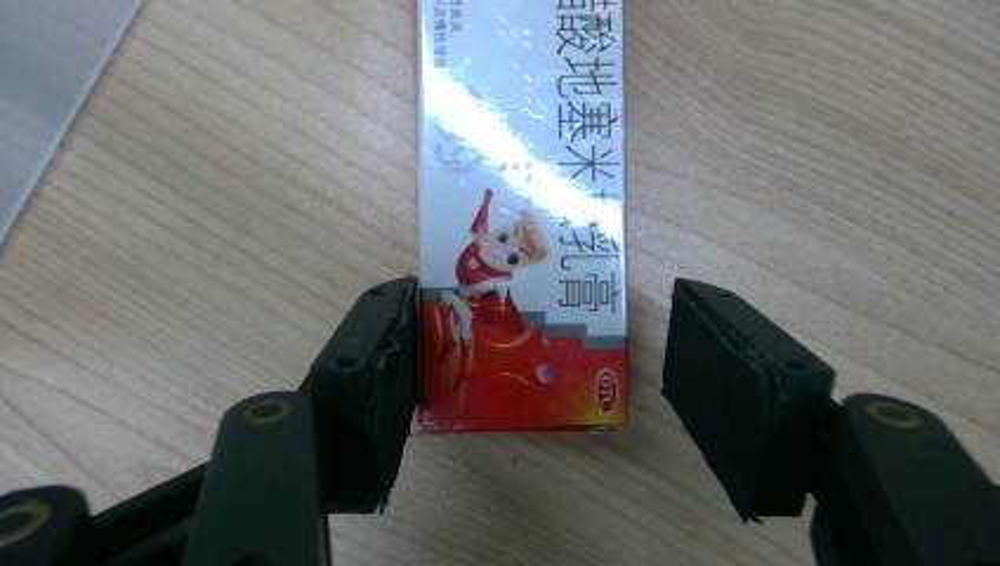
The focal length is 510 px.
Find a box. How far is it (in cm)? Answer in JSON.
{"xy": [522, 64], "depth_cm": 9.0}
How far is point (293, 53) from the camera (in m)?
0.122
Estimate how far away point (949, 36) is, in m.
0.118
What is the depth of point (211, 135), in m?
0.123
